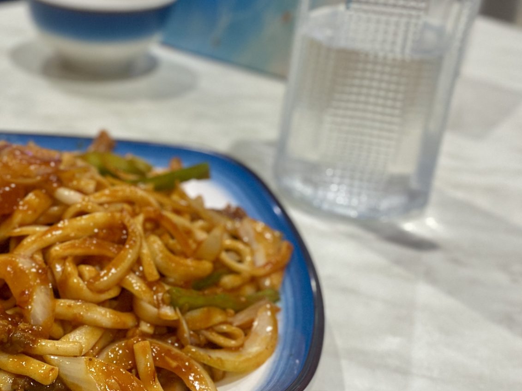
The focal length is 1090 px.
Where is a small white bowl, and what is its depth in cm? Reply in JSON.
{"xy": [99, 11], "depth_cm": 72.3}
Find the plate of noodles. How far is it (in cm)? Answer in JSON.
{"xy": [6, 304], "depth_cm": 43.4}
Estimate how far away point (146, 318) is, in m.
0.438
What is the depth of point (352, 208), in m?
0.597
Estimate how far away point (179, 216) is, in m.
0.491
